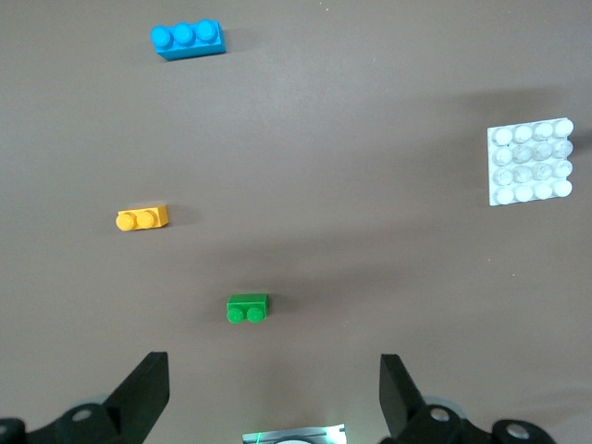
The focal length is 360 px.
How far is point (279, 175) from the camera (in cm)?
58.0
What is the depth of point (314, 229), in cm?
59.9
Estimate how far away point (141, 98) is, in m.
0.55
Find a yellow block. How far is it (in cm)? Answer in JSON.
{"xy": [142, 217], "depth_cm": 53.7}
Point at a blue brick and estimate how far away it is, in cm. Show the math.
Pixel: (183, 41)
Endpoints: (154, 44), (222, 34)
Apparent span = sqrt((222 - 154)^2 + (44 - 34)^2) = 69 px
Real span ≈ 9.4 cm
Depth = focal length * real span / apparent span = 360 * 9.4 / 69 = 49.0 cm
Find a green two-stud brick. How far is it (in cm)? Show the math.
Pixel: (243, 307)
Endpoints: (227, 308), (267, 308)
Apparent span = 267 - 227 = 40 px
Real span ≈ 6.5 cm
Depth = focal length * real span / apparent span = 360 * 6.5 / 40 = 58.5 cm
